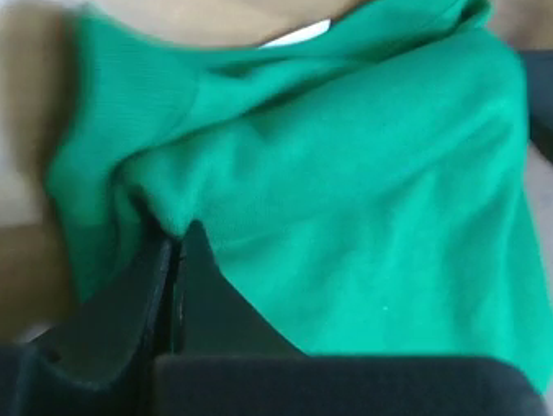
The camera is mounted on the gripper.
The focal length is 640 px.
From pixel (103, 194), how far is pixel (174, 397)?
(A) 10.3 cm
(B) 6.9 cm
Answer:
(A) 10.3 cm
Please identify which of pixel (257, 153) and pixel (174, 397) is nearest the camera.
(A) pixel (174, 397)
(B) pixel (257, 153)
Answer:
(A) pixel (174, 397)
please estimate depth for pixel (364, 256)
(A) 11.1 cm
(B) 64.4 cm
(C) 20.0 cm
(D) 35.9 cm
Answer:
(C) 20.0 cm
